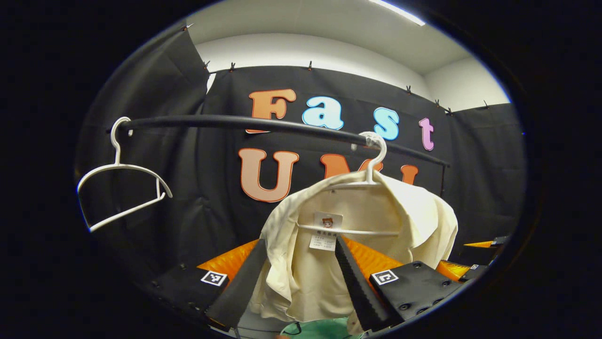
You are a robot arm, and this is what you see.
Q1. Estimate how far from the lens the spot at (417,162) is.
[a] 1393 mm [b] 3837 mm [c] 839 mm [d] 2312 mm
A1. c

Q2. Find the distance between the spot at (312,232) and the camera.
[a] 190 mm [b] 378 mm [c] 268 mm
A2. c

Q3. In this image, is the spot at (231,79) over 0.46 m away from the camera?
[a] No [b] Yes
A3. b

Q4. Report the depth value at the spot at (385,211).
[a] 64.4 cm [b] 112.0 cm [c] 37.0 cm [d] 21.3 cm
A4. d

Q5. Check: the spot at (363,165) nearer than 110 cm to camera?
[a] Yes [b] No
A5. a

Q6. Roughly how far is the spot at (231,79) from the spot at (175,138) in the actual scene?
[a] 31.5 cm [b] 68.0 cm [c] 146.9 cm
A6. b

